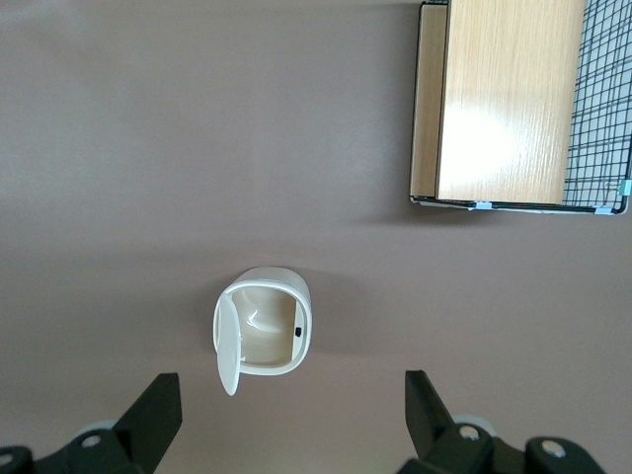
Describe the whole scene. A small rounded container stands open on a smooth, plain surface, seen from above. At the upper right is part of a black wire-mesh structure with light wooden panels and pale blue clips or tape along its edge. Two black gripper fingers reach in from the bottom of the view.
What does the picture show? An open container with a hinged lid sits on a plain surface near a wire-mesh structure with wooden panels, with dark gripper fingers at the bottom edge.
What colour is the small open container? White
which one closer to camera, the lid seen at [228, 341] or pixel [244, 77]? the lid seen at [228, 341]
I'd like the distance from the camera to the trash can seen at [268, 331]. 650 mm
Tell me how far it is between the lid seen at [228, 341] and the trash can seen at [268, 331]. 142 mm
